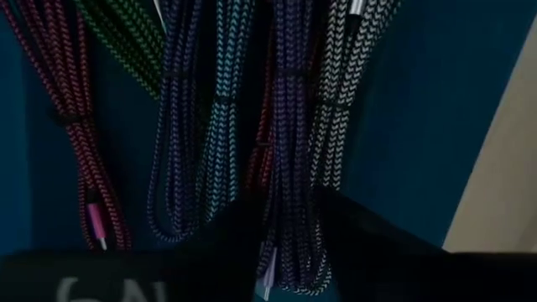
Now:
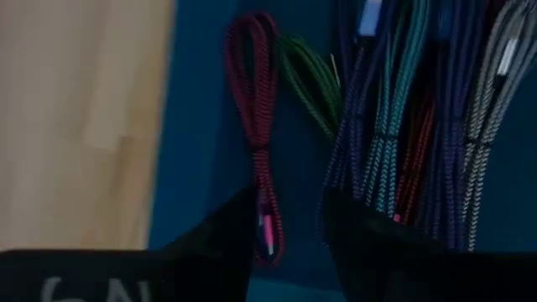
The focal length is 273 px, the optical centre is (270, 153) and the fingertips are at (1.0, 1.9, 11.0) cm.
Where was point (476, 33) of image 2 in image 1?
out of view
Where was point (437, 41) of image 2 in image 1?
out of view
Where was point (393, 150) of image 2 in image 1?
[230, 117]
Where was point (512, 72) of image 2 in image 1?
[368, 11]
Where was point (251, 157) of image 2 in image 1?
[66, 132]
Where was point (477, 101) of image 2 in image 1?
[328, 50]
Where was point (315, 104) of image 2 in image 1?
[127, 55]
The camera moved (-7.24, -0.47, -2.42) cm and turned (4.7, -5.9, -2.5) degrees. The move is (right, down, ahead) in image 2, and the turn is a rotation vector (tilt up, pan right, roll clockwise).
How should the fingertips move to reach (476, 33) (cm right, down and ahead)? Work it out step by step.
In image 1: out of view, so can't triangulate
Depth by eye ≈ 13.3 cm
Right of the camera ≈ 10.2 cm
Down from the camera ≈ -6.0 cm
Offset = (right, down, depth) − fingertips = (10.2, -6.0, 13.3) − (1.0, 1.9, 11.0) = (9.2, -7.9, 2.3) cm
Between the fingers? no
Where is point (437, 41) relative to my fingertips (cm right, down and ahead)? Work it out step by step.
In image 1: out of view, so can't triangulate
Depth by eye ≈ 13.7 cm
Right of the camera = (x − centre x) × depth / focal length = (437 − 270) × 13.7 / 273 = 8.4 cm
Down from the camera = (y − centre y) × depth / focal length = (41 − 153) × 13.7 / 273 = -5.6 cm
Offset = (right, down, depth) − fingertips = (8.4, -5.6, 13.7) − (1.0, 1.9, 11.0) = (7.4, -7.5, 2.7) cm
Between the fingers? no
